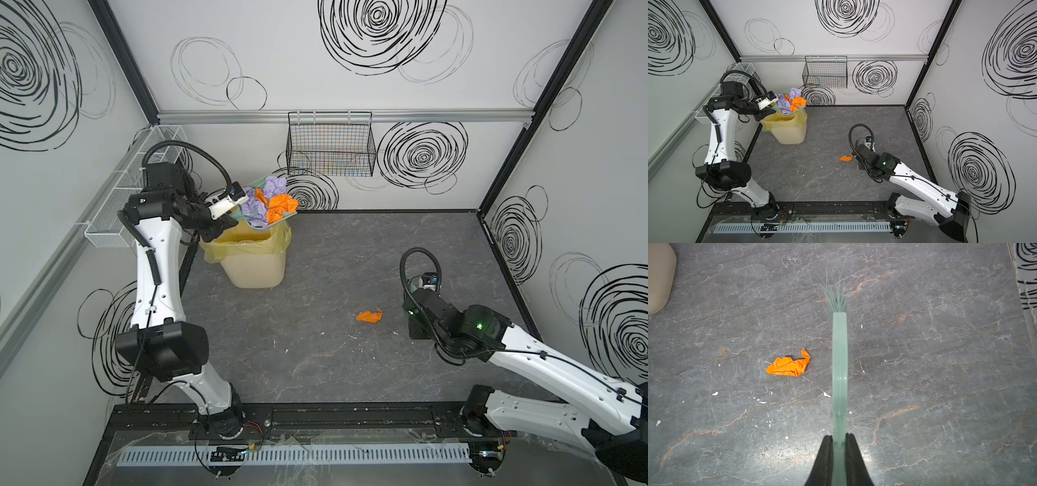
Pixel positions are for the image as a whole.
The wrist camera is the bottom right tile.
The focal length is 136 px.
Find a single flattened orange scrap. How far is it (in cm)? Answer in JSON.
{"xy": [788, 366], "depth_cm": 26.7}
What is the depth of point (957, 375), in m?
0.263
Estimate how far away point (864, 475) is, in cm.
6.0
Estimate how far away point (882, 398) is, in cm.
25.9
